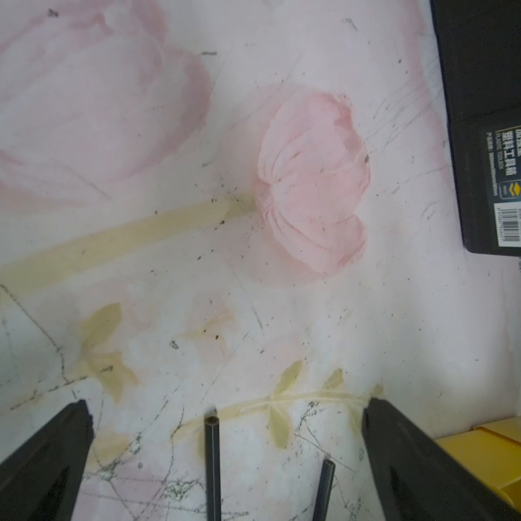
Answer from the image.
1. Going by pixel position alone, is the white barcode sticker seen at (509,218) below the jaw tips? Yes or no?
No.
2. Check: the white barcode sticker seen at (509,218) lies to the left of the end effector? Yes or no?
no
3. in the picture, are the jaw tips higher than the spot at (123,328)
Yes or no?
No.
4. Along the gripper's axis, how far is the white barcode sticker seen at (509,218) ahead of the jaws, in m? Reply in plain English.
The approach depth from the fingertips to the white barcode sticker seen at (509,218) is about 0.188 m.
